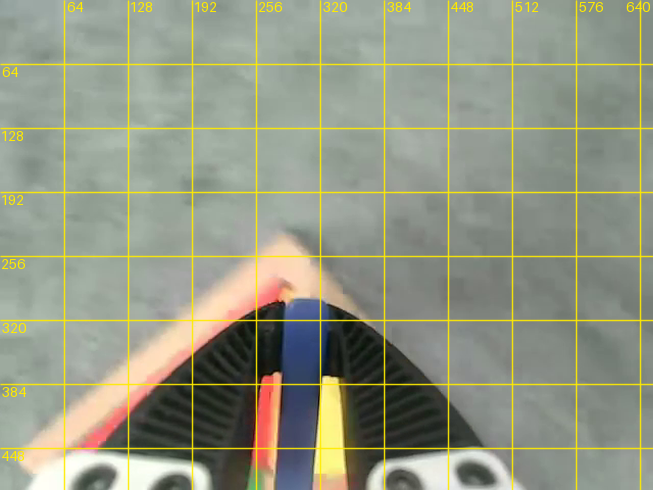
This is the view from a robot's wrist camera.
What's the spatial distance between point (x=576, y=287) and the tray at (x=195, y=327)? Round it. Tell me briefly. 0.13 m or so.
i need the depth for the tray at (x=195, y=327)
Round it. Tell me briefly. Depth: 0.15 m.
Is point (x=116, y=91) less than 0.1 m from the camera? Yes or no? No
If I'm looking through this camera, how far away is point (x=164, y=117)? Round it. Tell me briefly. Roughly 0.14 m.
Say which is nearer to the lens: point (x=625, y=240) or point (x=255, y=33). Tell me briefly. Looks like point (x=255, y=33).
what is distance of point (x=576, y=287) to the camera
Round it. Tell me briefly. It's roughly 0.16 m from the lens.
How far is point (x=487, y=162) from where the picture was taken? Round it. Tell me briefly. It's 0.15 m away.
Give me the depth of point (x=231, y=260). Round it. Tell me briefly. Roughly 0.15 m.
